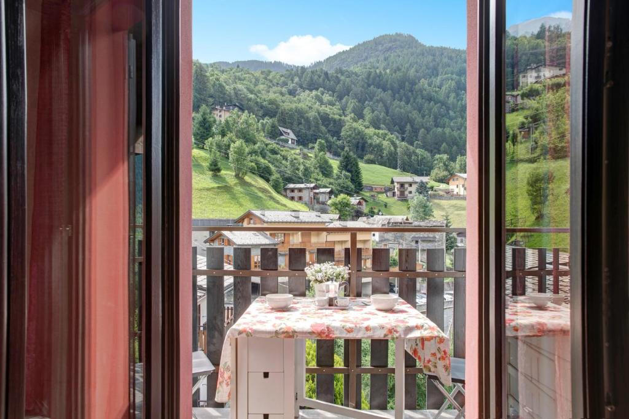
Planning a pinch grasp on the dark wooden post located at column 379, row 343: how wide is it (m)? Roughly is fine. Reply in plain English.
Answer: 0.1 meters wide.
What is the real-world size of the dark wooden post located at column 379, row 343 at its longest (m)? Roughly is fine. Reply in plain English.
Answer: Around 0.9 meters long.
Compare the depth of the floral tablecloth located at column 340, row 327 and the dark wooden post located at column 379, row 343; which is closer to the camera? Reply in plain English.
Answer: The floral tablecloth, by the look of it.
